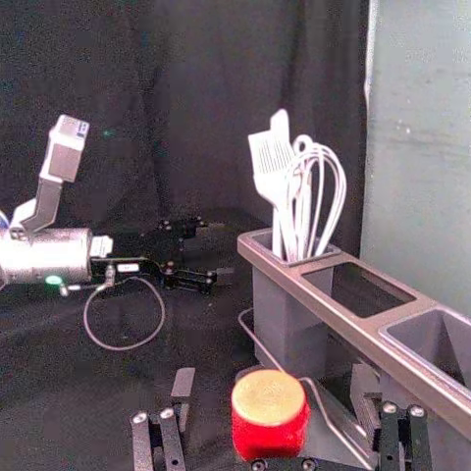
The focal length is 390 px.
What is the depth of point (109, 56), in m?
0.70
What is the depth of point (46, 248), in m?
0.38
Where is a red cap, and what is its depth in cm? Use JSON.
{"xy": [270, 421], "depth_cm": 12.5}
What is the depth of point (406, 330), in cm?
21.2
